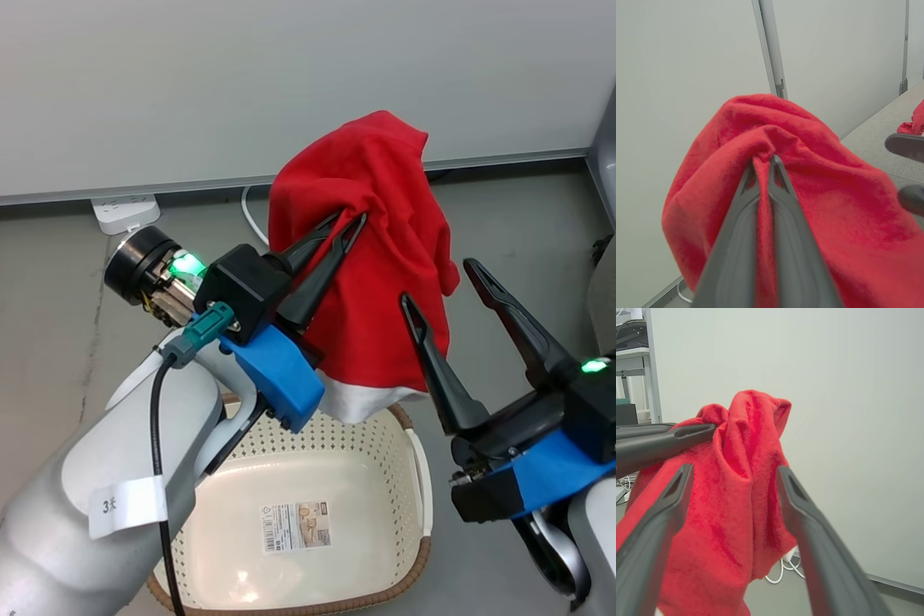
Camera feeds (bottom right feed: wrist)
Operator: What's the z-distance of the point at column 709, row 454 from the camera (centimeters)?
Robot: 12.3 centimeters
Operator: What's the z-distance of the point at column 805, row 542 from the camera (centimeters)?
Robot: 7.5 centimeters
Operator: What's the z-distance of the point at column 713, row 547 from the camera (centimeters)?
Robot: 11.1 centimeters
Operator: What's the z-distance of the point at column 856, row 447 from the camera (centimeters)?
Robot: 57.0 centimeters
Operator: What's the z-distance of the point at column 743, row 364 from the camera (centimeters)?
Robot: 59.0 centimeters
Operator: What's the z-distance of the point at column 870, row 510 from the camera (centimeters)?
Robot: 61.1 centimeters
